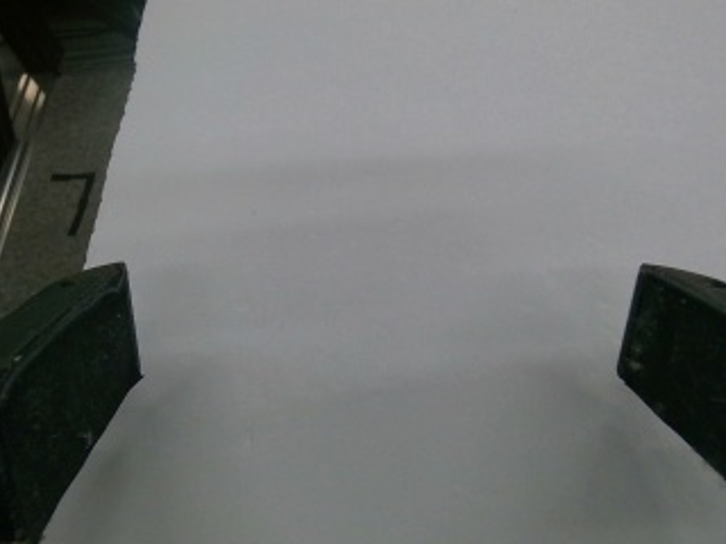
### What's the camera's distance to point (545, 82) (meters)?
0.168 meters

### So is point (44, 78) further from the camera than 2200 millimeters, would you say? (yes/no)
no

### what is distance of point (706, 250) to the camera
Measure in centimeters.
13.5 centimeters

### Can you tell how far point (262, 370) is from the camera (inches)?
4.8 inches

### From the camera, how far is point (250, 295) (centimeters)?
13.2 centimeters

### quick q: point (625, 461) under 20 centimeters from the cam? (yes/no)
yes

